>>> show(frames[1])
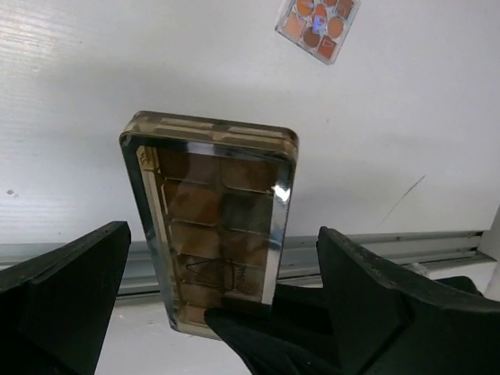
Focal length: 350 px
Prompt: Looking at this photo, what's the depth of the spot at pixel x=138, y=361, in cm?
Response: 35.8 cm.

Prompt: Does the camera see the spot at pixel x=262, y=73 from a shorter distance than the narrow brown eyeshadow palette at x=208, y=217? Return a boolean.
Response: False

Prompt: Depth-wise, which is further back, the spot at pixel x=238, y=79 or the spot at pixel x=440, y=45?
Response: The spot at pixel x=440, y=45.

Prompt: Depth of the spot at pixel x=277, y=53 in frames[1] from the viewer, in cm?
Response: 33.4 cm.

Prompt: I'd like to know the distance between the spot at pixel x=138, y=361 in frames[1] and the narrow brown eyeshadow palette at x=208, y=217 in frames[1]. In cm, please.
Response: 30.2 cm.

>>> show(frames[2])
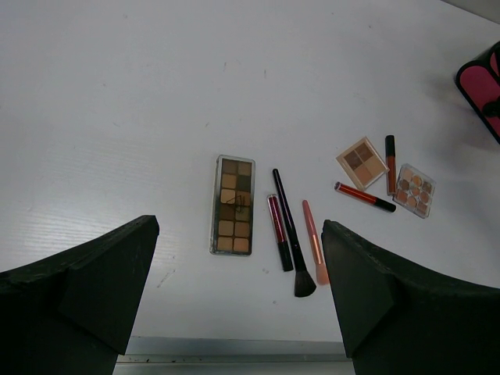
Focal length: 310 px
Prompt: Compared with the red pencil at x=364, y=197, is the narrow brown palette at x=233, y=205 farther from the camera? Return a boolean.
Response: False

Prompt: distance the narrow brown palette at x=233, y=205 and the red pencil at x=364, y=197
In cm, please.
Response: 20.4 cm.

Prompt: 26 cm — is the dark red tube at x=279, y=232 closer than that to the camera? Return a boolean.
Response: False

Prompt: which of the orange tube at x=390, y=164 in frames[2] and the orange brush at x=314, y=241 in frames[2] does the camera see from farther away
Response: The orange tube.

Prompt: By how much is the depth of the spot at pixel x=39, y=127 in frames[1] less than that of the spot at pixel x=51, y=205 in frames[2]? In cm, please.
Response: 7.8 cm.

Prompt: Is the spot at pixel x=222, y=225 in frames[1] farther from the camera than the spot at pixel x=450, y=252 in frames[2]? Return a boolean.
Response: False

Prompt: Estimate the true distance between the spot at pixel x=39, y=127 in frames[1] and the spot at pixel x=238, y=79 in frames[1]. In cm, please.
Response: 17.1 cm.

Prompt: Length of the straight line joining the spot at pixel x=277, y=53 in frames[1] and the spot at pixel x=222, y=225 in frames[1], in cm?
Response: 25.0 cm.

